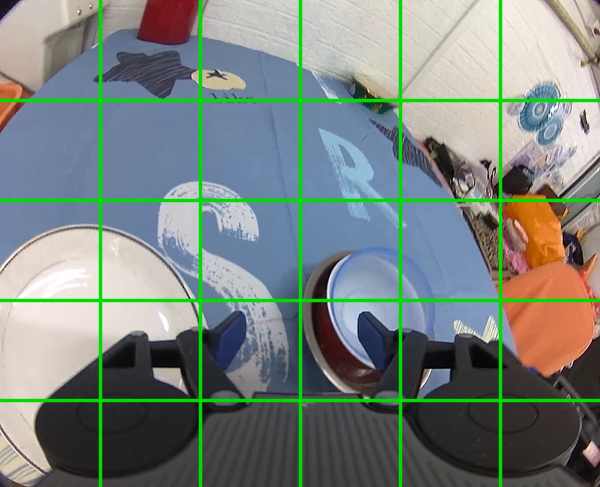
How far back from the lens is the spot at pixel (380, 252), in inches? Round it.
Around 10 inches
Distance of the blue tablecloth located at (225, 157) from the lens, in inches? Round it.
Around 13 inches
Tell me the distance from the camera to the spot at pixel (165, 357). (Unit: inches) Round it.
Around 3 inches
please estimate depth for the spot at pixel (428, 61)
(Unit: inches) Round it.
Around 28 inches
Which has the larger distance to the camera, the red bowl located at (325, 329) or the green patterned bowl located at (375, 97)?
The green patterned bowl
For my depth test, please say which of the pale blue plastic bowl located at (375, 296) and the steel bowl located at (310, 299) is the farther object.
The pale blue plastic bowl
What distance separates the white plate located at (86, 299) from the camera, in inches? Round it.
Around 6 inches
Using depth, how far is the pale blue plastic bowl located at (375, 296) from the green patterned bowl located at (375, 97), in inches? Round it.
Around 24 inches
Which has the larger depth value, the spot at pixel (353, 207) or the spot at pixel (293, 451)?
The spot at pixel (353, 207)
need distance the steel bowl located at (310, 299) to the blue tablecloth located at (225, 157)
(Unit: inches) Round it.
Around 8 inches
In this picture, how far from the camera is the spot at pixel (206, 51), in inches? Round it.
Around 19 inches
